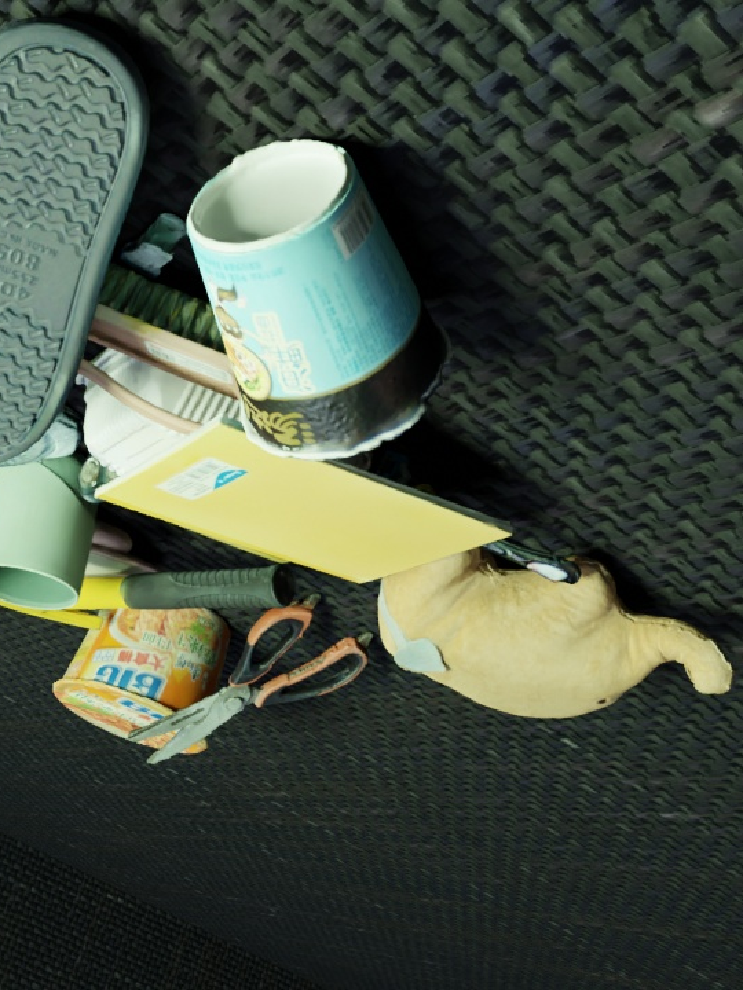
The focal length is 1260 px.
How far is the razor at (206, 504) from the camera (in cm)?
89.3
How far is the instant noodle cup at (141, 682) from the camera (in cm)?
116.2
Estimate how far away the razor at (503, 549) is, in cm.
78.5
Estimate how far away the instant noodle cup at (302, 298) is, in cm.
59.3
